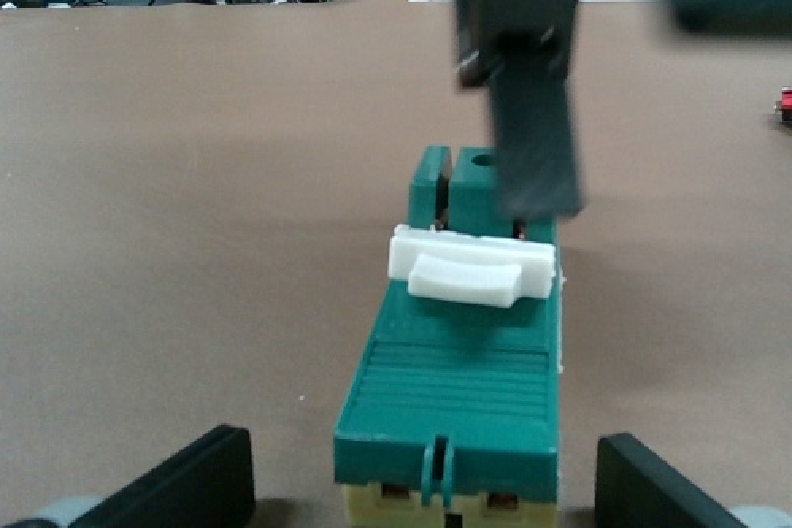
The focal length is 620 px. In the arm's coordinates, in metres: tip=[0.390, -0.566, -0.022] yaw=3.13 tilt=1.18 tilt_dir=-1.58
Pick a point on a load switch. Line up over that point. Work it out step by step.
Load switch: pixel (457, 374)
Where the gripper would land: (431, 438)
Gap right in the image: about 0.008 m
Gap up in the image: about -0.019 m, ignoring height (the point only appears above the landing spot because of the viewpoint)
Image right, in the arm's axes = (cos(yaw), sin(yaw)) = (cos(3.13), sin(3.13)) = (-1.000, 0.012)
Image up, in the arm's axes = (-sin(yaw), cos(yaw)) = (-0.012, -1.000)
Move = gap right * image right + gap up * image up = 0.008 * (-1.000, 0.012) + (-0.019) * (-0.012, -1.000) = (-0.008, 0.019) m
New position = tip + move = (0.390, -0.566) + (-0.008, 0.019) = (0.382, -0.547) m
Distance to move = sqrt((-0.008)^2 + 0.019^2) = 0.021 m
Already lined up (within 0.02 m)? 0.021 >= 0.02, so no
